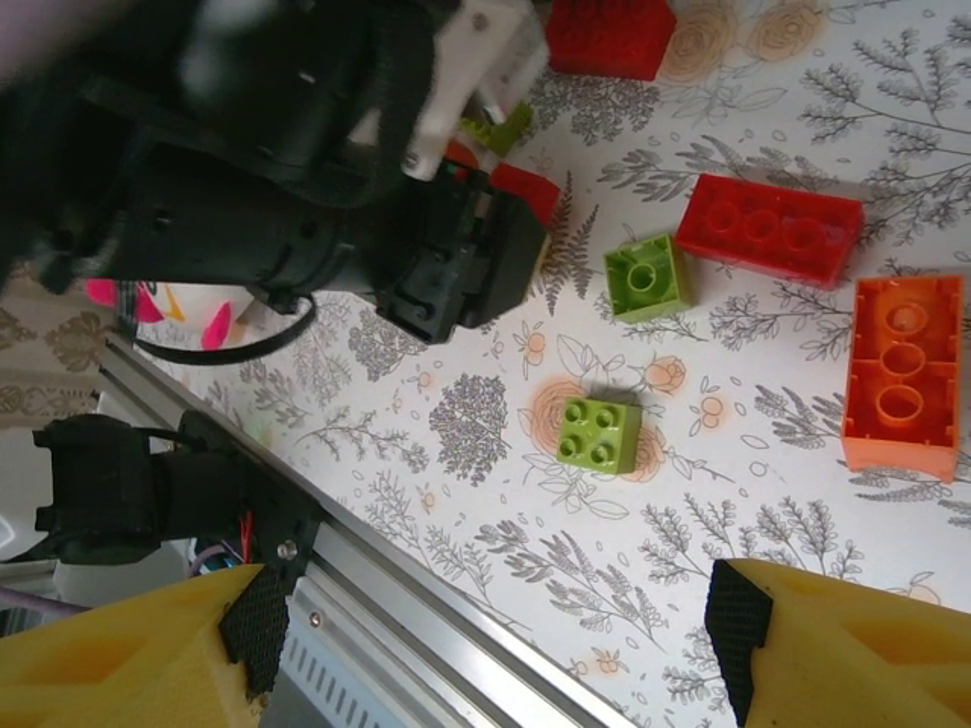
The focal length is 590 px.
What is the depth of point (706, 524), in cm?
25.6
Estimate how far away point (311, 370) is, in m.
0.429
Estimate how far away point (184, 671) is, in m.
0.064
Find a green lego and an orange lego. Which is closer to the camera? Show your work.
Green lego: at (600, 433), depth: about 27.0 cm
Orange lego: at (906, 372), depth: about 19.8 cm
Compare the depths: 19.8 < 27.0
Closer to the camera: orange lego
